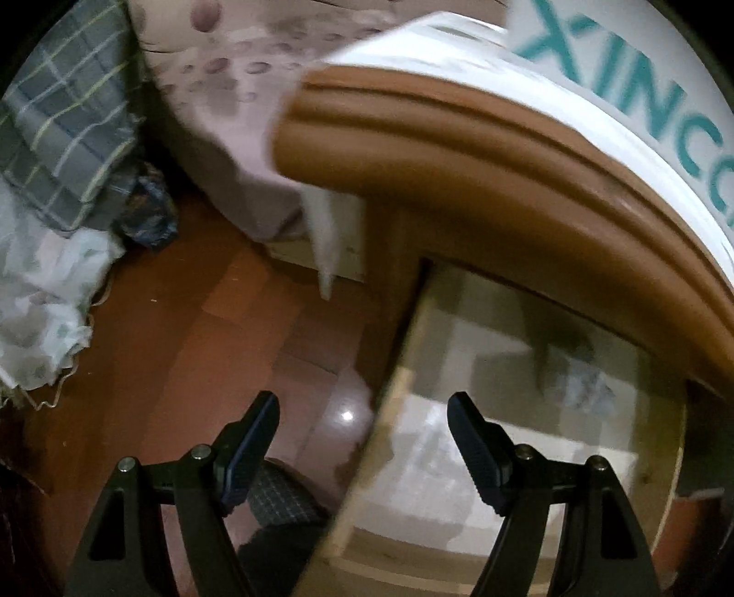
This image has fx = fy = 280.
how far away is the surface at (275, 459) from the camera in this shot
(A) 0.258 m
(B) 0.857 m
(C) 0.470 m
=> (C) 0.470 m
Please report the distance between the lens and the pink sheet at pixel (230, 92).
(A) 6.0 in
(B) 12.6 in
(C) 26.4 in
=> (B) 12.6 in
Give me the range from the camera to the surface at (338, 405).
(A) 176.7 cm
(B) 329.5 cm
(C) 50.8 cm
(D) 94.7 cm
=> (C) 50.8 cm
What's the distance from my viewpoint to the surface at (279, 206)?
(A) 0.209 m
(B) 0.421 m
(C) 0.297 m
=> (B) 0.421 m
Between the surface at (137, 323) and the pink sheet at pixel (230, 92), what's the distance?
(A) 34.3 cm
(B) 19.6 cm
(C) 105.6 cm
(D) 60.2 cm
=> (D) 60.2 cm
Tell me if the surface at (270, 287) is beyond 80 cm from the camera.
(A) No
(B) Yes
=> (A) No
